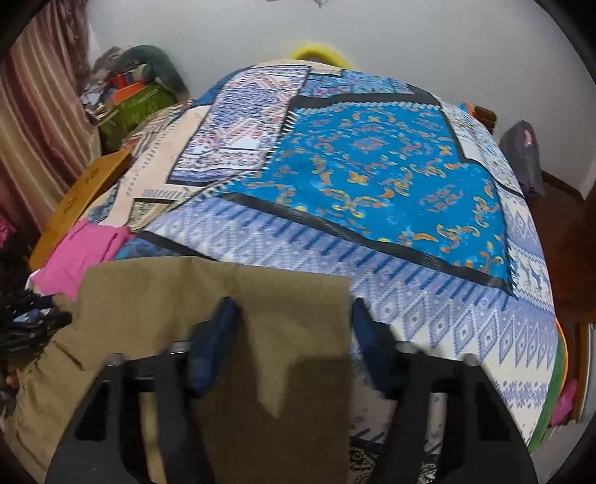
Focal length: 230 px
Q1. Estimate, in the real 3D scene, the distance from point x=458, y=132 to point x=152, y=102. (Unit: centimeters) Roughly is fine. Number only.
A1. 165

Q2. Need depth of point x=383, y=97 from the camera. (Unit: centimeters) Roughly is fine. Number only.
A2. 32

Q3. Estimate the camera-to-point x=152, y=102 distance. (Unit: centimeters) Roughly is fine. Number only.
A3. 109

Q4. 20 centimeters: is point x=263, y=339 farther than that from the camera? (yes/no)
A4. no

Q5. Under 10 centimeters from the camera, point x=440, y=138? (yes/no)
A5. no

